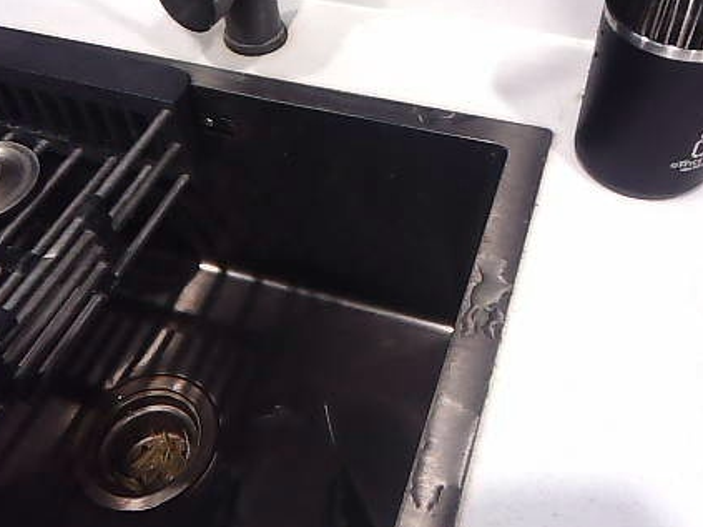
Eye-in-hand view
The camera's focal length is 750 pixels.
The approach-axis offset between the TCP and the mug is thirty centimetres.
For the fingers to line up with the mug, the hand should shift sixteen centimetres to the right.
